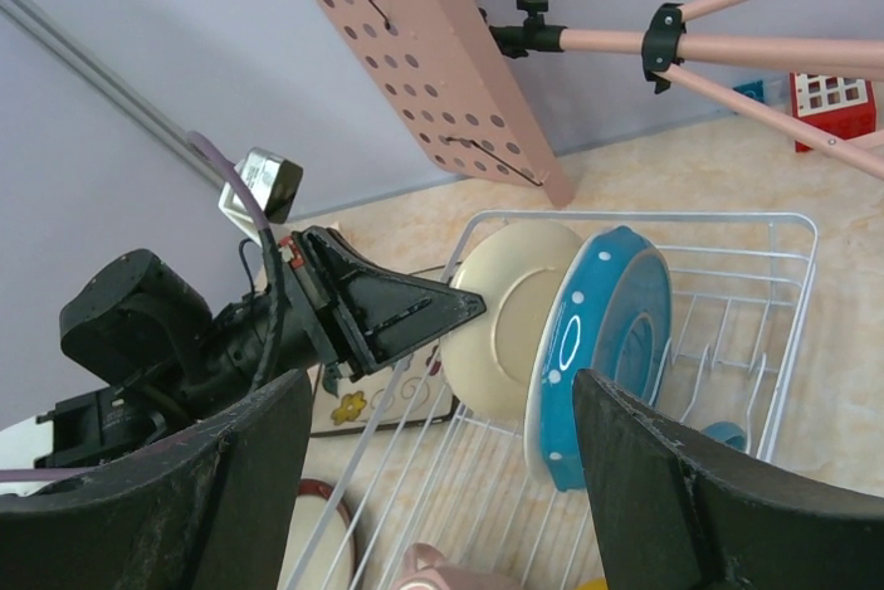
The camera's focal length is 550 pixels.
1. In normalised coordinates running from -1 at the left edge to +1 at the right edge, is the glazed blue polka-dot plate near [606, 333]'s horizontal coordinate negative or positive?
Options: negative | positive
positive
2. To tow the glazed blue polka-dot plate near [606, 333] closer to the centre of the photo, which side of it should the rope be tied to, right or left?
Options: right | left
left
